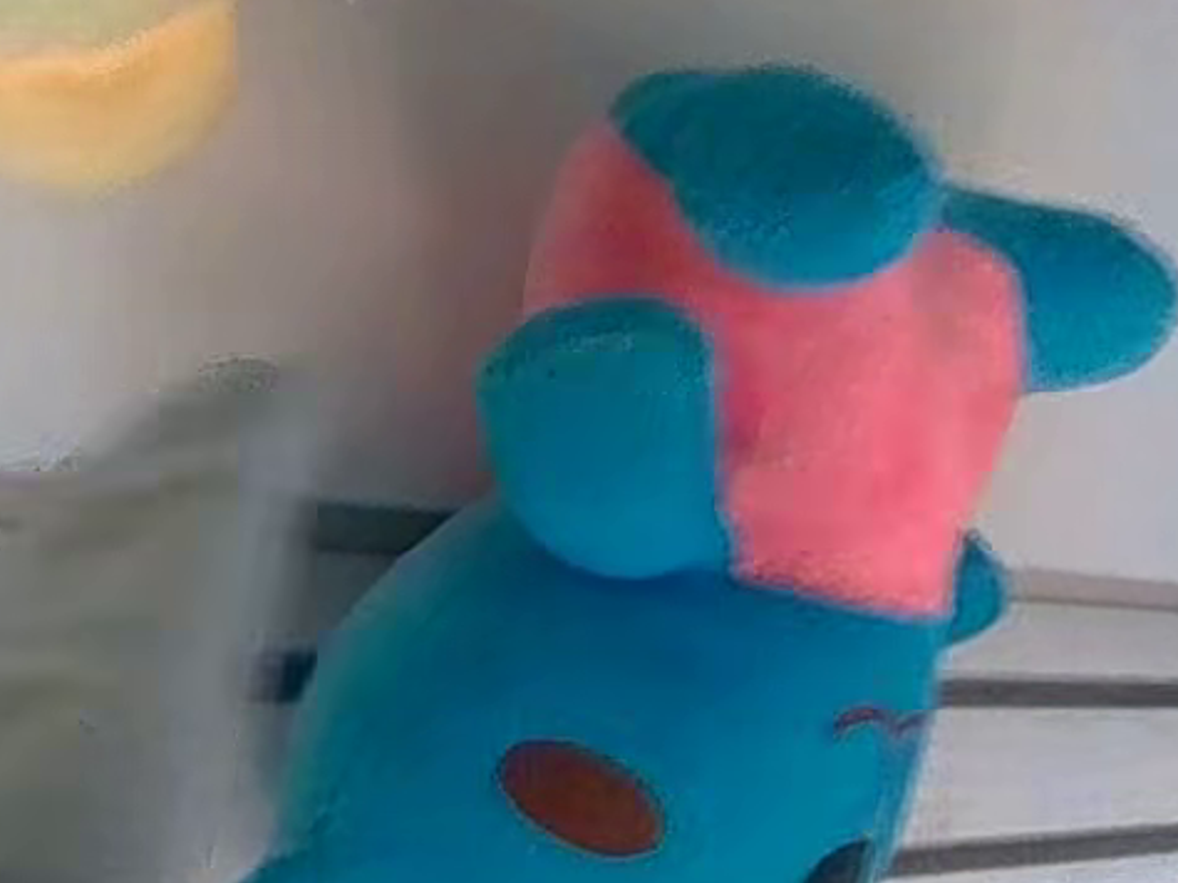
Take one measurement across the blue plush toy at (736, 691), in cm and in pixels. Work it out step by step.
Actual size ≈ 8.1 cm
Opposite edges: (434, 536), (911, 781)
Apparent size = sqrt((911 - 434)^2 + (781 - 536)^2) = 536 px
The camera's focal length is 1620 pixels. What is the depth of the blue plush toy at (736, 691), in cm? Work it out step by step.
Depth = focal length * actual size / apparent size = 1620 * 8.1 / 536 = 24.5 cm
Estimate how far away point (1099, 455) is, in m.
0.40
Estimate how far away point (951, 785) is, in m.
0.39
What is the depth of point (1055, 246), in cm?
27.1
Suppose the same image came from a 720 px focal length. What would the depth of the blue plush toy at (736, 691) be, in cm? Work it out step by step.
Depth = focal length * actual size / apparent size = 720 * 8.1 / 536 = 10.9 cm
